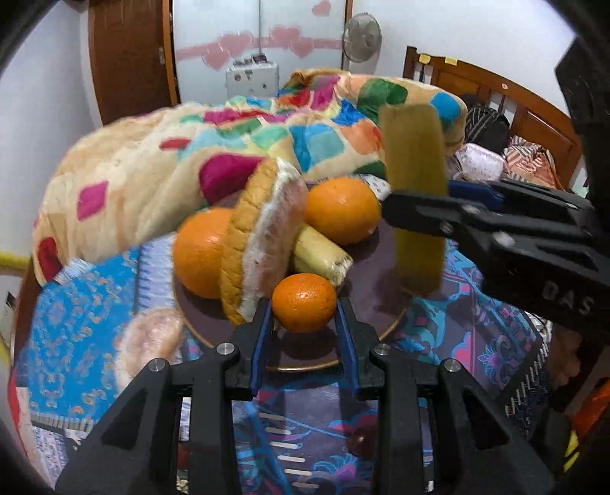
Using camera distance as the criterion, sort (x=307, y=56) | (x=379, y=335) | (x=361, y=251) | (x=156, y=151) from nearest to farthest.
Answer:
(x=379, y=335) < (x=361, y=251) < (x=156, y=151) < (x=307, y=56)

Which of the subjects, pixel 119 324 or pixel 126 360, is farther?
pixel 119 324

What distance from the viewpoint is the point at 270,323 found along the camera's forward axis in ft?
0.34

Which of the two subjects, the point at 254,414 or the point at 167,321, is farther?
the point at 167,321

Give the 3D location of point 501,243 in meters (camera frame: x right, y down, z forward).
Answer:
(0.059, 0.000, 0.053)

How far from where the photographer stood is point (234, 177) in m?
0.35

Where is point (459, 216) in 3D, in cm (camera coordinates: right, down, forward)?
(6.2, -1.2, 7.9)

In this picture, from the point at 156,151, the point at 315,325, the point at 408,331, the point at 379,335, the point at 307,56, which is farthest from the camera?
the point at 307,56

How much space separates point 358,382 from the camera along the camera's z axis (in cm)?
6.3

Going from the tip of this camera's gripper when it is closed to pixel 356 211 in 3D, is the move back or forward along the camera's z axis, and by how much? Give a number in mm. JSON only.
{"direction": "forward", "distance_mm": 45}

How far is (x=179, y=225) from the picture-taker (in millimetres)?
355

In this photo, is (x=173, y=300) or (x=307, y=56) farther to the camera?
(x=307, y=56)

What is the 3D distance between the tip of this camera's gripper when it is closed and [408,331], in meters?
0.08

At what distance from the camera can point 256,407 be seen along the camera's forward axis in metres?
0.12

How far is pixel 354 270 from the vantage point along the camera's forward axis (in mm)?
183

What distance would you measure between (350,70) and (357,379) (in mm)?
2132

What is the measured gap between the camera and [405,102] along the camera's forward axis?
478 mm

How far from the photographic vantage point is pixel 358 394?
6.2 centimetres

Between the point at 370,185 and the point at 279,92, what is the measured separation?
3.227ft

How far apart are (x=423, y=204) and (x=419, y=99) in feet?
1.81

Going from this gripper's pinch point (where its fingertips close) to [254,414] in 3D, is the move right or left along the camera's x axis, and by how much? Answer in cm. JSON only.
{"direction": "left", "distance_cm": 3.1}

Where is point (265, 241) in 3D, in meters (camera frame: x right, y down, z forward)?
(-0.021, -0.002, 0.122)

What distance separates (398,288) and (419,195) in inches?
3.27

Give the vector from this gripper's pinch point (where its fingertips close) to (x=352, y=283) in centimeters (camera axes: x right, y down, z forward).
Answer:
(3.6, -0.6, 4.3)

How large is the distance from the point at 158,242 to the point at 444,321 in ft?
0.92

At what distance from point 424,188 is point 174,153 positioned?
1.607 feet

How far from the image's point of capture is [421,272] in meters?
0.12
